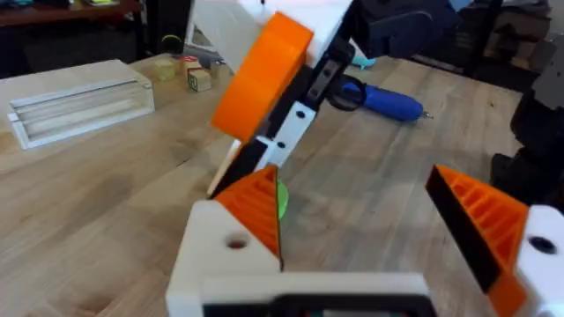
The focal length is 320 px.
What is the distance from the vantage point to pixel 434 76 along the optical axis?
0.830 metres

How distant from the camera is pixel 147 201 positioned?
1.223 feet

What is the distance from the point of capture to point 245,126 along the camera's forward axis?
16.2 centimetres

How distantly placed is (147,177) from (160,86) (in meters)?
0.261

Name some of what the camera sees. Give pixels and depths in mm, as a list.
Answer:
- screwdriver (383, 99): 599 mm

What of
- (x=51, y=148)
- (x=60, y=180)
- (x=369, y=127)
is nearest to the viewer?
(x=60, y=180)

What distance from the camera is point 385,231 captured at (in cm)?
38.0

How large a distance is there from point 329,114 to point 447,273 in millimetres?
341

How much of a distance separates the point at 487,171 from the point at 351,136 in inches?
8.65

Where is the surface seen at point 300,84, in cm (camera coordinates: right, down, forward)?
(1.4, -5.4, 22.2)

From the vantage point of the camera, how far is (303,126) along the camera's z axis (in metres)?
0.251

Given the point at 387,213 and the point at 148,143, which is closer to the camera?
the point at 387,213

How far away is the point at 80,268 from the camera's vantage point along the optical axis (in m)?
0.297

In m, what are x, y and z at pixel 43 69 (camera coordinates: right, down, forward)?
(-1.820, -0.715, 2.473)

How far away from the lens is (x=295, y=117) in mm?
243

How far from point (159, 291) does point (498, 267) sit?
0.268 meters

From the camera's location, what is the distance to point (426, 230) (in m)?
0.390

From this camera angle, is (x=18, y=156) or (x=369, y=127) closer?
(x=18, y=156)
